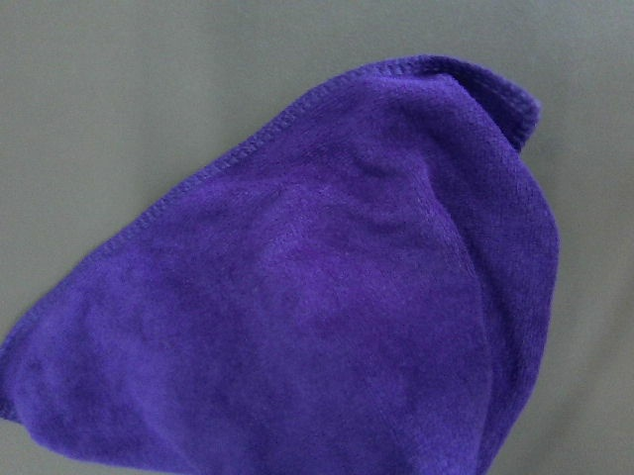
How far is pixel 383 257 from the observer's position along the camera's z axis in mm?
169

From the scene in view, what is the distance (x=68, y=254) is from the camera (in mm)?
190

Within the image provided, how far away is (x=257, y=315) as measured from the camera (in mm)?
172

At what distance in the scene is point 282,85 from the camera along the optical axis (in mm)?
172

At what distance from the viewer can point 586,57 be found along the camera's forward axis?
166 millimetres

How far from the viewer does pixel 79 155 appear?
0.593ft

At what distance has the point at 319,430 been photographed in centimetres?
16.7

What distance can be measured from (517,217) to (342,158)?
6.7cm

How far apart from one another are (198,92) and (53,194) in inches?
2.87

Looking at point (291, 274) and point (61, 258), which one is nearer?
point (291, 274)

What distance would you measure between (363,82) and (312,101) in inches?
0.76

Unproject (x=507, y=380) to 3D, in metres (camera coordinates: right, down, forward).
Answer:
(0.075, 0.057, 0.181)

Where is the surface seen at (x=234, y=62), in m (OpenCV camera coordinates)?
(-0.031, -0.065, 0.171)

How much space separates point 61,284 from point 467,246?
16.4 centimetres

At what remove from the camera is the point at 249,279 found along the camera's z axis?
0.173 meters

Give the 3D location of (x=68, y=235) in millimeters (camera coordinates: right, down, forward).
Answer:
(-103, 0, 188)

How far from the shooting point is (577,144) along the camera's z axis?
17.4 cm

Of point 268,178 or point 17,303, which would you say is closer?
point 268,178

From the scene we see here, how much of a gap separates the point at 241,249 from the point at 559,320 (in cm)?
13.4

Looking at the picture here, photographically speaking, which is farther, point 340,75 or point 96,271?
point 96,271

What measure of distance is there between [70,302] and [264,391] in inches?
3.51
